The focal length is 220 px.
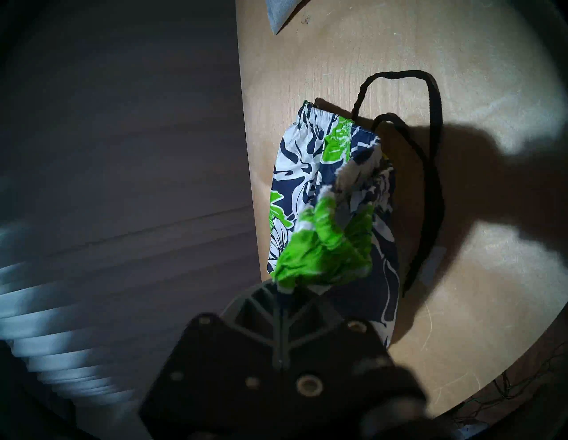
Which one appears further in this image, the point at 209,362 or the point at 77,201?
the point at 77,201

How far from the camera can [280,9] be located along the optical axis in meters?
0.220

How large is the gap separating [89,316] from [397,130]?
170.5cm

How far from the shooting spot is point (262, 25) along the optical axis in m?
0.314

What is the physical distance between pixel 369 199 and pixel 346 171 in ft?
0.075

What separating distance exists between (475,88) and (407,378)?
0.162 m

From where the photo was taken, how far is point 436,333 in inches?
6.97

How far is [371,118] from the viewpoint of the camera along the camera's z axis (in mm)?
190

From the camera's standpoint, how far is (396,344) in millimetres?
229

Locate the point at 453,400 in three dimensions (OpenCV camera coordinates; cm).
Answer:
(17.5, 18.4, 15.9)

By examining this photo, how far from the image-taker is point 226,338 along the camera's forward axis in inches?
2.61

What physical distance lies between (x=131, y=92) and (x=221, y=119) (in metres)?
0.384

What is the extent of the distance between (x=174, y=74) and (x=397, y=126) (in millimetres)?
952

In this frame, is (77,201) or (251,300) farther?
(77,201)

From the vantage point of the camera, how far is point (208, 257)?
1.254 metres

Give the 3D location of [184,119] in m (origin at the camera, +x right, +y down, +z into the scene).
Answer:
(-0.415, -0.426, 0.886)

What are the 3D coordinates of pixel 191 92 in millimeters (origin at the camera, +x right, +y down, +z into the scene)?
(-374, -529, 846)

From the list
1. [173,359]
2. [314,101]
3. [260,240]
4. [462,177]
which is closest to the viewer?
[173,359]

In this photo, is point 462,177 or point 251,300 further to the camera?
point 462,177

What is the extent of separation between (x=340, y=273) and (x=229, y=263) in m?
1.311

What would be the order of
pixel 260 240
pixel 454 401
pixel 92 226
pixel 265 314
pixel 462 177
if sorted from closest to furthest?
1. pixel 265 314
2. pixel 462 177
3. pixel 454 401
4. pixel 260 240
5. pixel 92 226

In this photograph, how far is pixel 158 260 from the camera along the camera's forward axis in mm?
1134

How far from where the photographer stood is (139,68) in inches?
28.06
